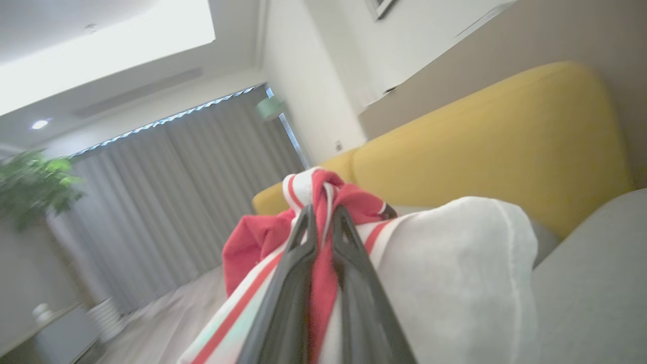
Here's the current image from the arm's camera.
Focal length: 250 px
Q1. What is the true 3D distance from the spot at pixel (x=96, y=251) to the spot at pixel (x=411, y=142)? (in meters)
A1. My estimate is 3.770 m.

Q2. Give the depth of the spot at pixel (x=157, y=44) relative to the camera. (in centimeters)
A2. I'd say 232.5 cm.

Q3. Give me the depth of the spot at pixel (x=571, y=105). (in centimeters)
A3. I'd say 55.8 cm.

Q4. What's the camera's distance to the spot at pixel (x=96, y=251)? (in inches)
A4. The depth is 114.3 in.

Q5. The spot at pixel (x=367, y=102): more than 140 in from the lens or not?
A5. no

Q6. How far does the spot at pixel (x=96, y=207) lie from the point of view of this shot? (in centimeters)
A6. I'd say 293.3 cm.

